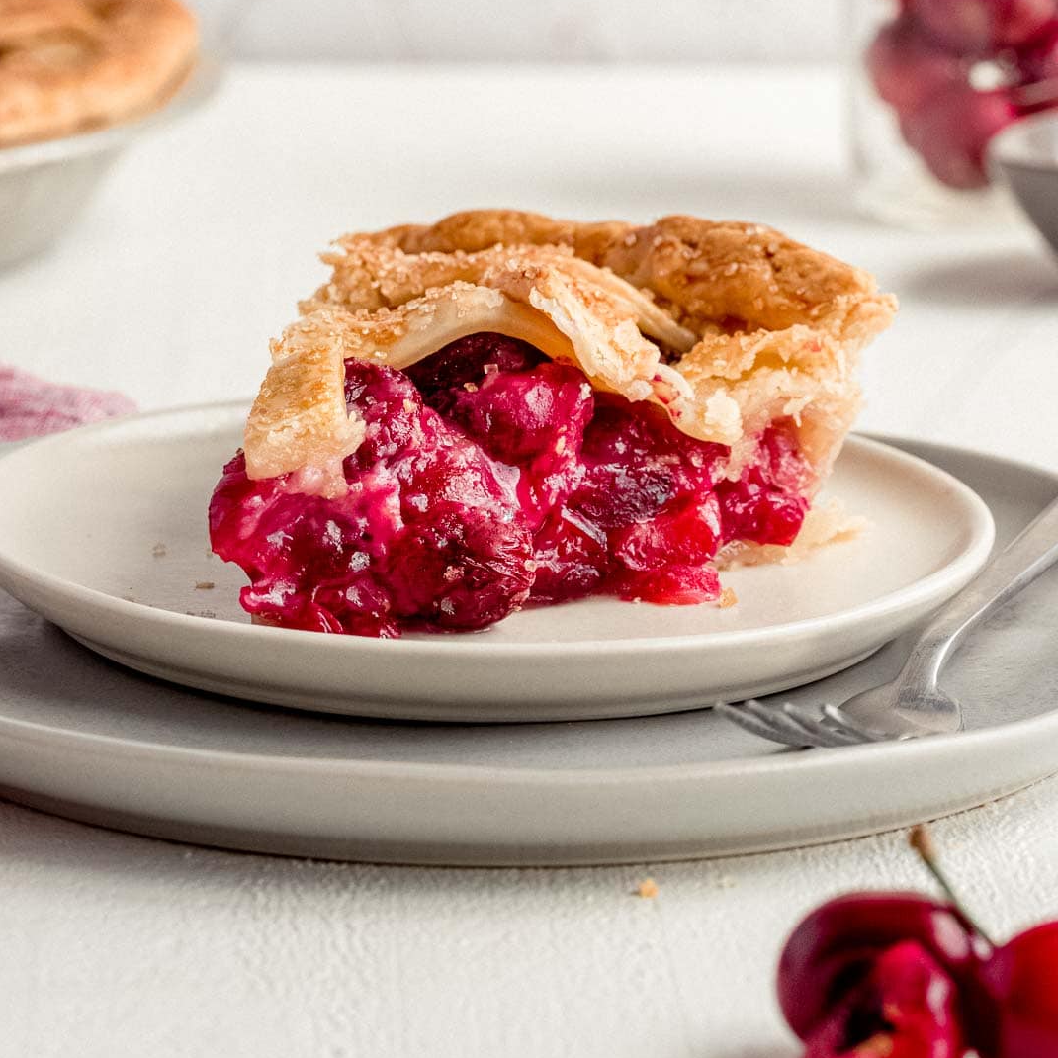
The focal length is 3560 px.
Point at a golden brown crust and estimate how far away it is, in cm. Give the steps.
Location: (587, 311)
Edges: (278, 343), (891, 316)
Size in the image = √((891 − 278)² + (343 − 316)²) = 614 px
Physical size ≈ 10.7 cm
Depth = focal length × physical size ÷ size in the image = 3560 × 10.7 ÷ 614 = 62.0 cm
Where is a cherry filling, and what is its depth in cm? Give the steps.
Location: (498, 498)
Edges: (210, 525), (808, 472)
Size in the image = √((808 − 210)² + (525 − 472)²) = 600 px
Physical size ≈ 10.0 cm
Depth = focal length × physical size ÷ size in the image = 3560 × 10.0 ÷ 600 = 59.3 cm
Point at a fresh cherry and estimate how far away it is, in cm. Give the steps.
Location: (857, 947)
Edges: (777, 984), (955, 910)
Size in the image = √((955 − 777)² + (984 − 910)²) = 193 px
Physical size ≈ 2.6 cm
Depth = focal length × physical size ÷ size in the image = 3560 × 2.6 ÷ 193 = 48.0 cm
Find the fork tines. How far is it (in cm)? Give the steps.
Location: (799, 725)
Edges: (717, 712), (893, 739)
Size in the image = √((893 − 717)² + (739 − 712)²) = 178 px
Physical size ≈ 2.6 cm
Depth = focal length × physical size ÷ size in the image = 3560 × 2.6 ÷ 178 = 52.0 cm
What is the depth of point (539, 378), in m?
0.602
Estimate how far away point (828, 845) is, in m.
0.536
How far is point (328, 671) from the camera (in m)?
0.534
